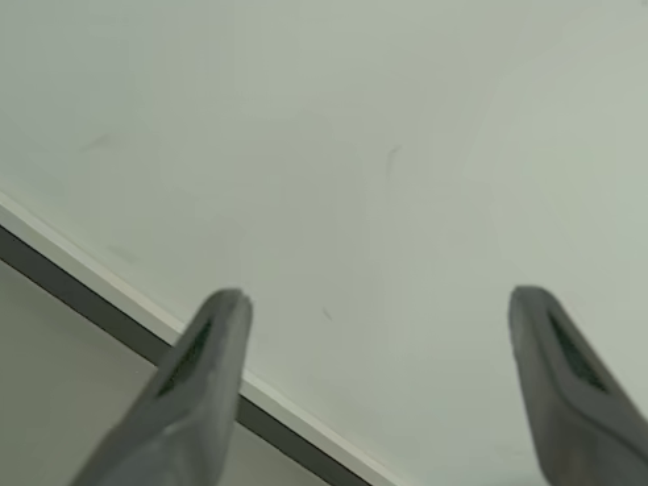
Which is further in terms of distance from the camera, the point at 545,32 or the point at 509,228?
the point at 509,228

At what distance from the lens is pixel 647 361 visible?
2.198ft

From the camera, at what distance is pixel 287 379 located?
2.478 feet

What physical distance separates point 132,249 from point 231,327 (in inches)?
24.44

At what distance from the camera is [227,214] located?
65.0cm

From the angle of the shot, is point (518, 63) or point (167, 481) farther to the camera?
point (518, 63)

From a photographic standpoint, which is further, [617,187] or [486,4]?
[617,187]

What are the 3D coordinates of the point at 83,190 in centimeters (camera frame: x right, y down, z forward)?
(-23.9, -5.3, 65.9)

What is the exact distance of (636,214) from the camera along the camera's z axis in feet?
1.93

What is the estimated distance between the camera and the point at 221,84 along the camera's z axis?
1.914ft

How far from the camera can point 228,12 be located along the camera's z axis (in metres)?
0.55

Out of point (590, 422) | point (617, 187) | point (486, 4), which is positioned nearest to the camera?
point (590, 422)

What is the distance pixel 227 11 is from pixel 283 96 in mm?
85

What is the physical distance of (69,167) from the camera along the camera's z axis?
64.9 cm

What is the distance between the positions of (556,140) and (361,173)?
0.587 ft

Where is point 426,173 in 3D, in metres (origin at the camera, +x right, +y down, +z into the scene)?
(0.096, -0.065, 0.597)

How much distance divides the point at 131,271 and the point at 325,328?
0.716 feet

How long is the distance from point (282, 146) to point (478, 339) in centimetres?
29.4

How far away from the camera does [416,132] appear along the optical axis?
57.9 cm

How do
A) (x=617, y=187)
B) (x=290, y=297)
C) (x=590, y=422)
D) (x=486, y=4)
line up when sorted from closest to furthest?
(x=590, y=422)
(x=486, y=4)
(x=617, y=187)
(x=290, y=297)

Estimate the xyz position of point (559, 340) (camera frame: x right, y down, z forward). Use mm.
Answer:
(34, 14, 90)

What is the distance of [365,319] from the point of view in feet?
2.28

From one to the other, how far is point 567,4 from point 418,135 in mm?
162
